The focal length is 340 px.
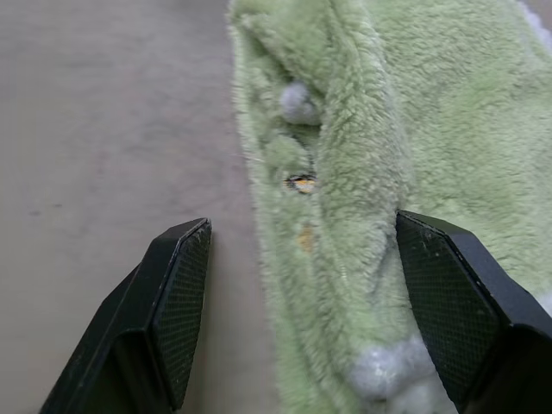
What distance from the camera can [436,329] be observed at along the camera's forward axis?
7.4cm

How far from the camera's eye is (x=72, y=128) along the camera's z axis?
109 mm

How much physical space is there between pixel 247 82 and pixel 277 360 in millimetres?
86

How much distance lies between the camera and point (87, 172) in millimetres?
105

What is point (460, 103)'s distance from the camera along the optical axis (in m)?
0.116

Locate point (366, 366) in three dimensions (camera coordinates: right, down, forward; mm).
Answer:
(23, 38, 81)

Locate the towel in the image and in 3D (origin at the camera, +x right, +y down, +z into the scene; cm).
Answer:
[414,113], at (4.7, -3.1, 11.2)

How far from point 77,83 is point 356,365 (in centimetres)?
12.1

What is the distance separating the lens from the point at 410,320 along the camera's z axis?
0.274 ft

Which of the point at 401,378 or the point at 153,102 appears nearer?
the point at 401,378

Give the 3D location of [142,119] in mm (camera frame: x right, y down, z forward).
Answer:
(-43, -29, 114)

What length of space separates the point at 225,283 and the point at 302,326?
0.025m

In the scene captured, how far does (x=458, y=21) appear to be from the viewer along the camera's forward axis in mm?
117

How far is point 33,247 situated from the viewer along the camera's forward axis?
94 mm

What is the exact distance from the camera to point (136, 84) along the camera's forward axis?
0.118m

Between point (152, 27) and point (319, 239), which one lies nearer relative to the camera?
point (319, 239)

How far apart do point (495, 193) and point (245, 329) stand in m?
0.092
